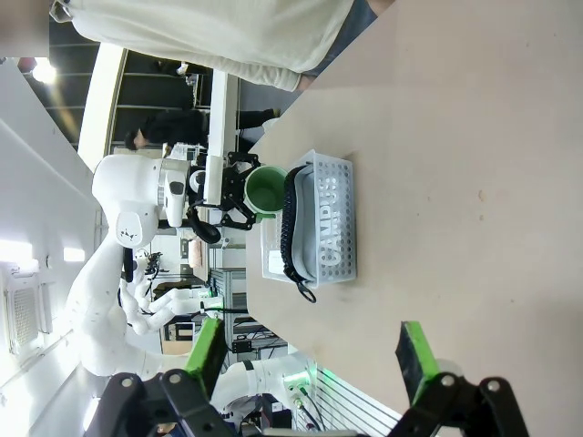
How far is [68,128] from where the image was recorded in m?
4.086

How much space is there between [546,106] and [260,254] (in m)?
0.885

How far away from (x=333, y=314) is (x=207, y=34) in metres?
0.592

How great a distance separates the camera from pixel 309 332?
0.673 meters

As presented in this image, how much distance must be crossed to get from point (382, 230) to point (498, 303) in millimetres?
210

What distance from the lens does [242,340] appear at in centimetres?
222.3

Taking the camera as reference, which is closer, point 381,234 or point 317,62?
point 381,234

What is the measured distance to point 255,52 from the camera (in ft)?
2.015

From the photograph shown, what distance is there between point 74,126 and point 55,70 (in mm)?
1027

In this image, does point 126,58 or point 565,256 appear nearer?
point 565,256

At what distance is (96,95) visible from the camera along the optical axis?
13.481ft

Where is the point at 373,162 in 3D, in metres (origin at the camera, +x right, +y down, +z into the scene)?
(0.122, -0.093, 0.473)

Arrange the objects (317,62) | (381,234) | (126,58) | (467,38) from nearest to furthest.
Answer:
(467,38), (381,234), (317,62), (126,58)

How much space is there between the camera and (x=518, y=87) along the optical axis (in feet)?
0.785

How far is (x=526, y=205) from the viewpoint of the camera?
0.243m

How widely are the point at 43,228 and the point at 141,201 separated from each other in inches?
116.81

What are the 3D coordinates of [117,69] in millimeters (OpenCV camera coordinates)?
(-2646, -2370, 4124)

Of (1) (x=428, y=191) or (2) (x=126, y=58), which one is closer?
(1) (x=428, y=191)

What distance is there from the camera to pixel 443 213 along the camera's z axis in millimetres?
345

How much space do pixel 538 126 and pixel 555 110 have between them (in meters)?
0.023

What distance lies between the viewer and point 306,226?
0.525m

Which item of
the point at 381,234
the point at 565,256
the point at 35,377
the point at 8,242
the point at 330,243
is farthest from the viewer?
the point at 35,377

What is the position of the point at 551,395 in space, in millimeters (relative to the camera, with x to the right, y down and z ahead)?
(230, 151, 195)
